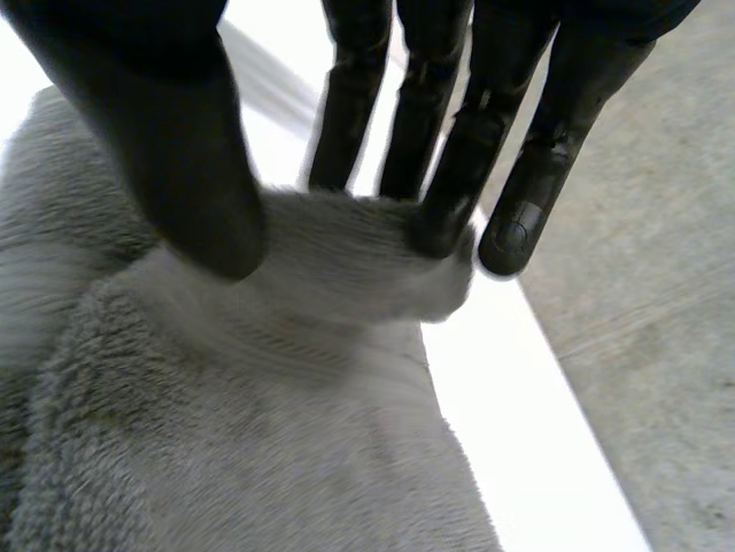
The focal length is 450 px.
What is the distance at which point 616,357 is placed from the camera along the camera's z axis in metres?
0.555

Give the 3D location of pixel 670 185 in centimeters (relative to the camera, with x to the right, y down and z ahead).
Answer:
(38.0, -10.7, 55.6)

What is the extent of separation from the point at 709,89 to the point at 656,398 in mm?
382

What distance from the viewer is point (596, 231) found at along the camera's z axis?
60.0 cm

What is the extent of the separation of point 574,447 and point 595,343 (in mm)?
147

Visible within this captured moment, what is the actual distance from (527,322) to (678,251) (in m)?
0.194

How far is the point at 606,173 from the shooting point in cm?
60.7

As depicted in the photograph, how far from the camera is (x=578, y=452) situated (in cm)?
48.7

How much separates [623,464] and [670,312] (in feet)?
0.614

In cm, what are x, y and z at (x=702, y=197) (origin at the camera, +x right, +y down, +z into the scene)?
(40.3, -8.9, 53.2)

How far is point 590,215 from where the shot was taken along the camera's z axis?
24.00 inches

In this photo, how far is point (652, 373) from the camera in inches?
20.77

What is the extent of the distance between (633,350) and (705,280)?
0.112 metres

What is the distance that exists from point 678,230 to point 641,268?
0.060 meters

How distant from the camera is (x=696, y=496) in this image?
0.480 m

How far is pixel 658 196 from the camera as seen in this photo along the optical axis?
1.843ft

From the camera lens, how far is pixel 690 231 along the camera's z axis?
0.532m

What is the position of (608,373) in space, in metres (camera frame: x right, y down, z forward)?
(0.303, 0.125, 0.557)
